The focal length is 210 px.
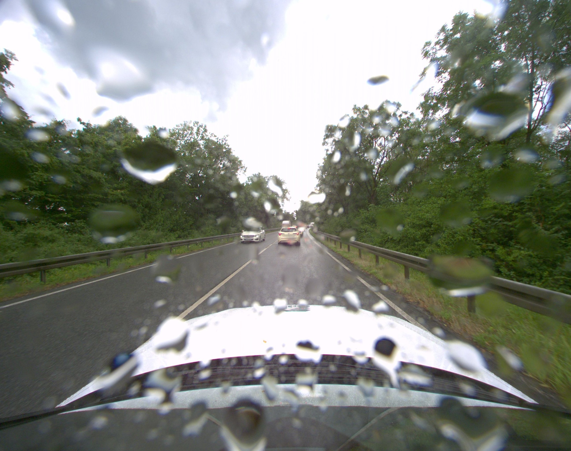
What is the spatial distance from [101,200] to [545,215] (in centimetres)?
1849

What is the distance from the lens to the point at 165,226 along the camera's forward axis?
16.4m

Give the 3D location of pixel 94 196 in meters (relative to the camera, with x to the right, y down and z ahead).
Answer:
(-10.39, -1.47, 11.39)

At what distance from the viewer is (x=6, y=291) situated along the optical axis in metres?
5.30

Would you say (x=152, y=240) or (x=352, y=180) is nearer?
(x=152, y=240)

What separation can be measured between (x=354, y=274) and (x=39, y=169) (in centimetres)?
1351

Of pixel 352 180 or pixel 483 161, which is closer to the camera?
pixel 483 161

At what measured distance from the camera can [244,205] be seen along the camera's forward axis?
37539mm

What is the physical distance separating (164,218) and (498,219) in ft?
61.0

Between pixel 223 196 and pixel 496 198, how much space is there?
31675 mm

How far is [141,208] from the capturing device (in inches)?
586

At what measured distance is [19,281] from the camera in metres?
6.29

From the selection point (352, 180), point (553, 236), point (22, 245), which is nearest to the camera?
point (553, 236)

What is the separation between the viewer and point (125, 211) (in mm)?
13548

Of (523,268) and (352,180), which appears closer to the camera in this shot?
(523,268)

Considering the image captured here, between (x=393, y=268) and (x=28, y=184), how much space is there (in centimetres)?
1419

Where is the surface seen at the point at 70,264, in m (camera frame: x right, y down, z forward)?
(-6.58, 1.20, 6.41)

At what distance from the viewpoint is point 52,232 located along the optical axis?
8.36 m

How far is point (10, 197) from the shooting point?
789cm

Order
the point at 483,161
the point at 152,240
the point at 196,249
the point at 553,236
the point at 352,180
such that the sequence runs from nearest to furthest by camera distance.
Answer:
1. the point at 553,236
2. the point at 483,161
3. the point at 152,240
4. the point at 196,249
5. the point at 352,180

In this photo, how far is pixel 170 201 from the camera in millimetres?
18187

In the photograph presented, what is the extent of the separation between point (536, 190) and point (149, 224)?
18.9 metres

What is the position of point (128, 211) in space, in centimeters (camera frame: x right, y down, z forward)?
(-1060, -80, 1404)
